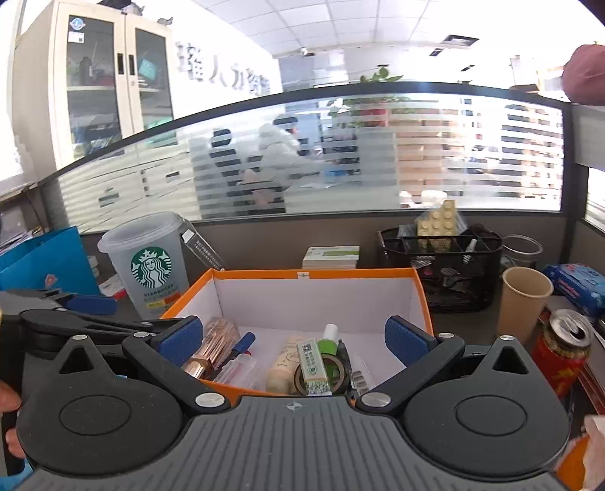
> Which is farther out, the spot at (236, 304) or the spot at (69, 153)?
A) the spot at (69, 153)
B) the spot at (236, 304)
A)
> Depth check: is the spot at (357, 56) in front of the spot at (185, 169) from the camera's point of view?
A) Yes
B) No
B)
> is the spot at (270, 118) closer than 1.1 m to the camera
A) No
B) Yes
B)
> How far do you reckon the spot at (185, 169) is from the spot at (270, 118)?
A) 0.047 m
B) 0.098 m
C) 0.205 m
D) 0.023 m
C)
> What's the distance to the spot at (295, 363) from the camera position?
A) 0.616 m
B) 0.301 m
B)
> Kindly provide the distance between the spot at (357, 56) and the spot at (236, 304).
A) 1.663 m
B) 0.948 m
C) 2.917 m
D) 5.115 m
D)
